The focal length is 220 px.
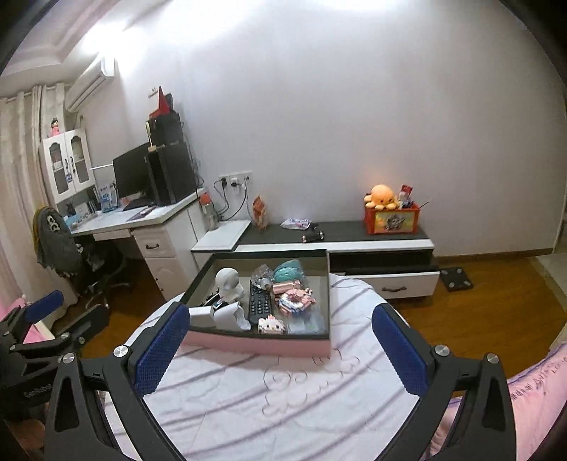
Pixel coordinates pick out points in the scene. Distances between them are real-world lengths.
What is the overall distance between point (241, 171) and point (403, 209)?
3.486 feet

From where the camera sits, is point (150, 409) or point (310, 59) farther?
point (310, 59)

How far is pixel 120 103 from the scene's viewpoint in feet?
4.075

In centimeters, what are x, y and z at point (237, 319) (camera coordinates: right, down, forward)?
(-7.1, 12.9, 35.0)

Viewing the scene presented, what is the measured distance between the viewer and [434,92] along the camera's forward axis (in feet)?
2.877

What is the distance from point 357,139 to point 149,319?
1.356 meters

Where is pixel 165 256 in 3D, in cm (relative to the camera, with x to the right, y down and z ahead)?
(-68.3, 7.8, 118.9)

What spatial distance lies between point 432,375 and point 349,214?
1.447 m

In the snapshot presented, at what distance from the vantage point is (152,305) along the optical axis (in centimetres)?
149.6

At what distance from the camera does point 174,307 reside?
9.6 cm

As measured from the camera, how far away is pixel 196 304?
0.431 meters

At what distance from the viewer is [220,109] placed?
1216mm

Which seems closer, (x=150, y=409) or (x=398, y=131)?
(x=150, y=409)

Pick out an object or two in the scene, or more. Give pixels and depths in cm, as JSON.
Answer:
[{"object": "box", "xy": [262, 342], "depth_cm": 30.1}, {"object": "remote", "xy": [259, 303], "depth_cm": 40.5}, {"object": "block toy", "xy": [296, 301], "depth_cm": 35.1}, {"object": "table", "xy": [284, 397], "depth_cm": 25.1}]

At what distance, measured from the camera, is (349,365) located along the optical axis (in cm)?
27.8

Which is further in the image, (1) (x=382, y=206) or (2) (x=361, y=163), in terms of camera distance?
(2) (x=361, y=163)

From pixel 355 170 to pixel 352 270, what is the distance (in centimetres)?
62.8

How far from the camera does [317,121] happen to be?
3.833 feet
